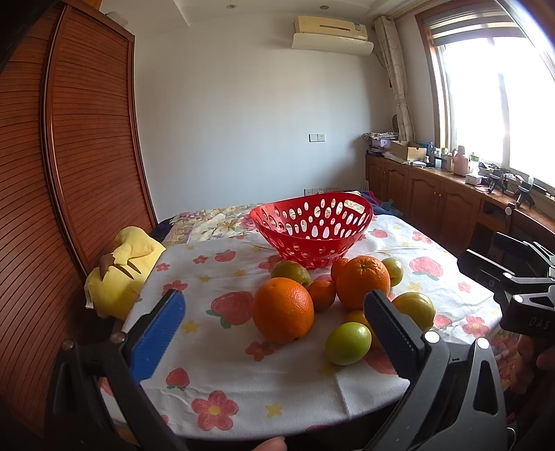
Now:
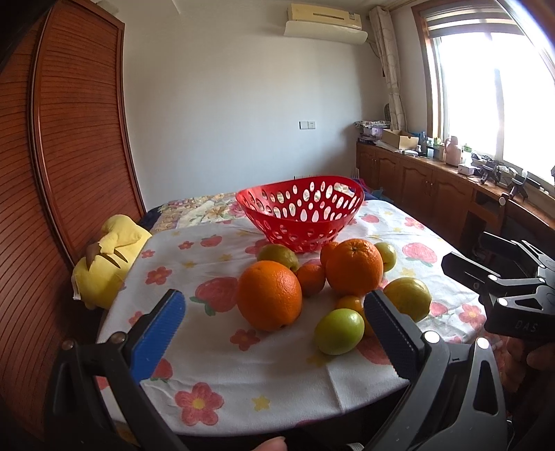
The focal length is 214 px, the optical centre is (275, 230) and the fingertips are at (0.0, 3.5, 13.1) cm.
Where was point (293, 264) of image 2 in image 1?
[306, 280]
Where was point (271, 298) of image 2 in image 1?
[285, 313]
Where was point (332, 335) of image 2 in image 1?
[341, 347]
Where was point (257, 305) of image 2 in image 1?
[271, 319]
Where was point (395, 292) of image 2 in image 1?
[401, 306]
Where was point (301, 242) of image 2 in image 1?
[313, 258]
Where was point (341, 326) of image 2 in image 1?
[350, 338]
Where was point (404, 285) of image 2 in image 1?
[410, 299]
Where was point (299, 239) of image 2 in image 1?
[311, 256]
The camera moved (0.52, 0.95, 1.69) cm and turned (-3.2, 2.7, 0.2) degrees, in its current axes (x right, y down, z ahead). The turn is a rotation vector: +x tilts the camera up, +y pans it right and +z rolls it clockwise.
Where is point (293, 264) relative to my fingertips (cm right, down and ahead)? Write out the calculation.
Match in image 1: (306, 280)
Lens distortion: small
Without the rotation = (306, 280) rotated by (3.2, -2.7, -0.2) degrees = (296, 267)
Disparity in x = 296 - 293 = 3 px, too small to triangulate
Estimated depth: about 31.0 cm
Right of the camera = (x - centre x) * depth / focal length = (293 - 275) * 31.0 / 214 = 2.6 cm
Down from the camera = (y - centre y) * depth / focal length = (264 - 230) * 31.0 / 214 = 4.9 cm
Offset = (right, down, depth) - fingertips = (2.6, 4.9, 31.0) - (0.0, 3.5, 13.1) = (2.6, 1.4, 17.9) cm
Would the fingertips close on that exact spot? no
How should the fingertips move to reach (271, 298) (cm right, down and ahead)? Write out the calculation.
Match in image 1: (285, 313)
Lens distortion: small
Without the rotation = (285, 313) rotated by (3.2, -2.7, -0.2) degrees = (275, 299)
Disparity in x = 275 - 271 = 4 px, too small to triangulate
Estimated depth: about 21.8 cm
Right of the camera: about -0.5 cm
Down from the camera: about 7.2 cm
Offset = (right, down, depth) - fingertips = (-0.5, 7.2, 21.8) - (0.0, 3.5, 13.1) = (-0.5, 3.7, 8.7) cm
Would the fingertips close on that exact spot? no
